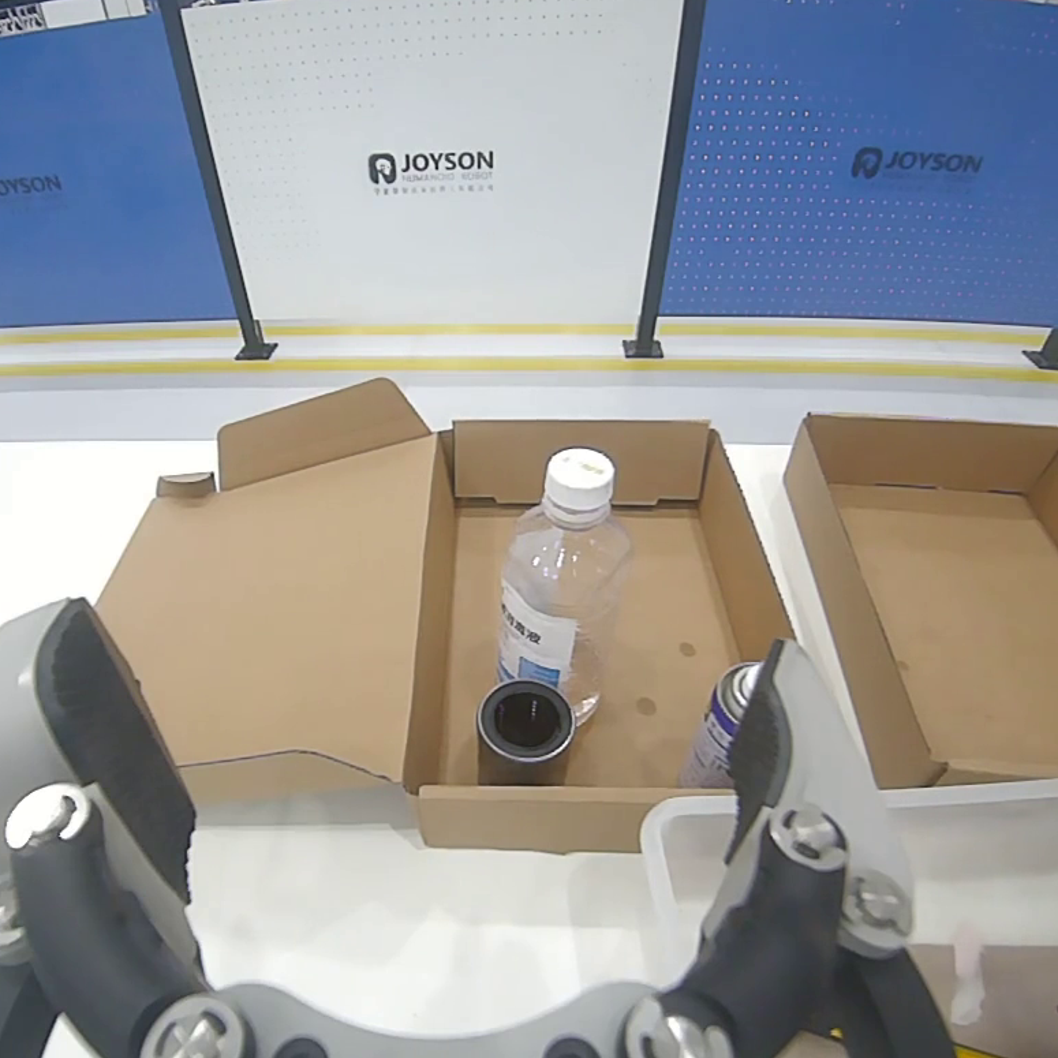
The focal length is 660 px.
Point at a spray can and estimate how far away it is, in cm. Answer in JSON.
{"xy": [706, 767], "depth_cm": 34.1}
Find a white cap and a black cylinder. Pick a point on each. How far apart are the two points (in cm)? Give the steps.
White cap: pixel (579, 477), depth ≈ 28.8 cm
Black cylinder: pixel (524, 728), depth ≈ 35.1 cm
Gap across the image ≈ 12.3 cm
Depth gap = 35.1 − 28.8 = 6.3 cm
Distance = √(gap across the image² + depth gap²) = √(12.3² + 6.3²) = 13.8 cm
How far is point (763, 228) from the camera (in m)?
2.052
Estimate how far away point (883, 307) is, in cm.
217.6
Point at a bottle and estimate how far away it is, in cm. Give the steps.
Pixel: (567, 563)
Opposite edges: (504, 569), (619, 595)
Size in the image = √((619 − 504)² + (595 − 569)²) = 118 px
Physical size ≈ 5.8 cm
Distance = focal length × physical size / size in the image = 660 × 5.8 / 118 = 32.4 cm
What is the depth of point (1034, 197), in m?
1.854
